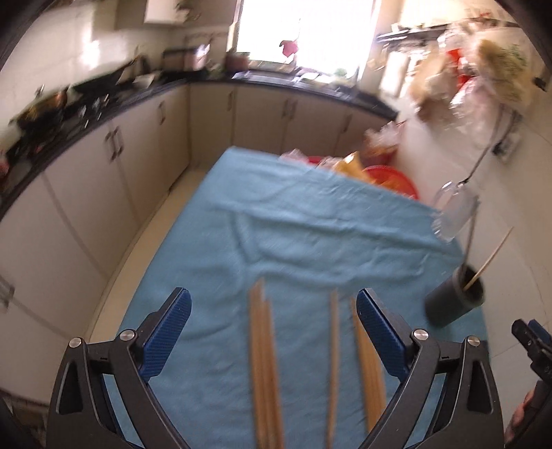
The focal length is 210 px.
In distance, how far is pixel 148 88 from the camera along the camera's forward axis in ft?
2.840

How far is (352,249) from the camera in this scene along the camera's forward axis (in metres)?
0.366

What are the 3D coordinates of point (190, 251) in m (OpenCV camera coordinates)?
(-0.127, 0.032, 0.304)

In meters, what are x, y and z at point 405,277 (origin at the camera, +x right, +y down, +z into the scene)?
(0.247, 0.089, 0.339)

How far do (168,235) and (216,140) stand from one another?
135.4cm

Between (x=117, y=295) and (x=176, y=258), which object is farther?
(x=117, y=295)

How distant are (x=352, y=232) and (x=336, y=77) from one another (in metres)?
1.714

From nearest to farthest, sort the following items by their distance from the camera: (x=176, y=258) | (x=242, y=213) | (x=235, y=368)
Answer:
(x=235, y=368) → (x=176, y=258) → (x=242, y=213)

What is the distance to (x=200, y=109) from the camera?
4.185ft

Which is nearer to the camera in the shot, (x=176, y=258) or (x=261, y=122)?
(x=176, y=258)

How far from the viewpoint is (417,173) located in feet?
2.854

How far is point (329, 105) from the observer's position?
1163 mm

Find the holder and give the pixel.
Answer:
(455, 297)

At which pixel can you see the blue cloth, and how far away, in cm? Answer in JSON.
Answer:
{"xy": [310, 224], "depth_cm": 38.8}

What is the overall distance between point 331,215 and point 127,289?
108.2 cm

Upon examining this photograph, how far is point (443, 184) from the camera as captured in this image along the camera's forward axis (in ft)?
2.184

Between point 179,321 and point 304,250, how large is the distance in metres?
0.271

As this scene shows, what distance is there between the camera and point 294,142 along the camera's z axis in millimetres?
1395

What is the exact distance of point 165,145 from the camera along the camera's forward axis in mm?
1167
